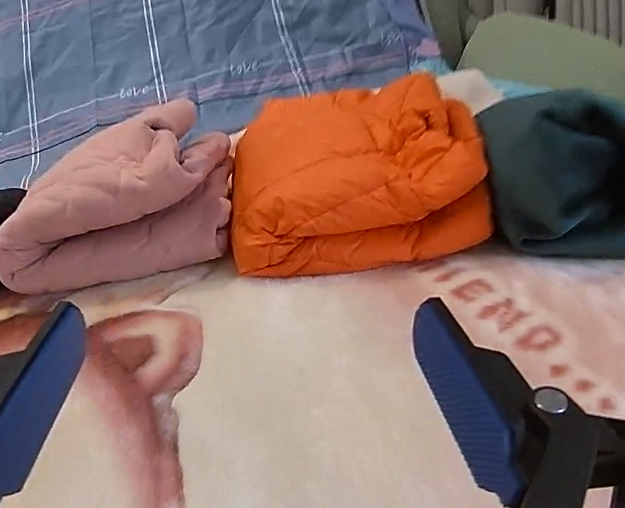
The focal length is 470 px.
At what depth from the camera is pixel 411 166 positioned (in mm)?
406

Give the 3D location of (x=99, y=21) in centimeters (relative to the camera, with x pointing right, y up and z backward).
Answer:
(-48.8, 52.6, -91.2)

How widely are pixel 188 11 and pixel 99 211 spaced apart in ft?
2.599

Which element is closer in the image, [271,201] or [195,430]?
[195,430]

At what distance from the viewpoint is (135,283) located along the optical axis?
1.340ft

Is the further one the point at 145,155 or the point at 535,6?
the point at 535,6

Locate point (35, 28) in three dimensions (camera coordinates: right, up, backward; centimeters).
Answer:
(-64.6, 51.3, -87.7)

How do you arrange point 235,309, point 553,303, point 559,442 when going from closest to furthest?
point 559,442 → point 553,303 → point 235,309

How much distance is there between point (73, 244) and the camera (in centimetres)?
38.0

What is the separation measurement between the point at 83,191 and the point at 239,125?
61.7cm

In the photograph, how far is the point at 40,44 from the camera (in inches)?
34.73

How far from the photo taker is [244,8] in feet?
3.218

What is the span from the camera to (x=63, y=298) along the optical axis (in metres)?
0.395

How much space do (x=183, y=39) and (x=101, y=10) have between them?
219mm

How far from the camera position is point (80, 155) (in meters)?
0.417

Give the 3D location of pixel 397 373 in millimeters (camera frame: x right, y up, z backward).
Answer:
(59, -83, -316)

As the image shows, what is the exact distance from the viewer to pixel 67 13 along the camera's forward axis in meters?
0.893

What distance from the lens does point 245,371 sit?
328mm

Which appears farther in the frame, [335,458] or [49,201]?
[49,201]

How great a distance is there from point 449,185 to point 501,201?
4.8 centimetres

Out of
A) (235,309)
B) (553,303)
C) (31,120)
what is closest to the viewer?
(553,303)

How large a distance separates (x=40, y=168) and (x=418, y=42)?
0.912 meters

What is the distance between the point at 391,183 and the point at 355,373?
0.159 meters
